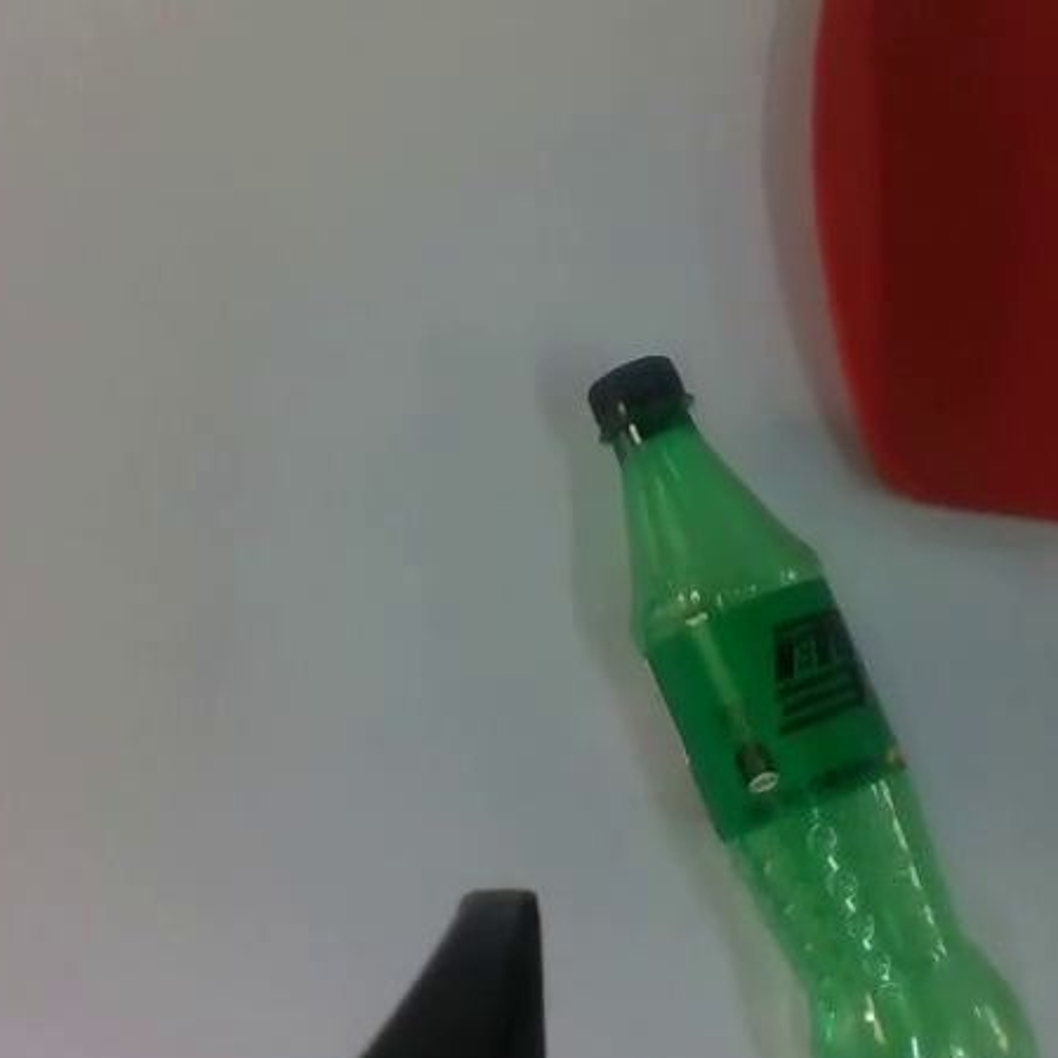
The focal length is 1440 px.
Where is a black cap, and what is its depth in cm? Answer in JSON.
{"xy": [644, 389], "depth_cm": 44.1}
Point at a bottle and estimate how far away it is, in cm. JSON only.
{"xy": [927, 1047], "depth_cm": 39.8}
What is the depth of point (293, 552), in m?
0.441
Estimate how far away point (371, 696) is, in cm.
43.4
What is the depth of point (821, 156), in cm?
49.7
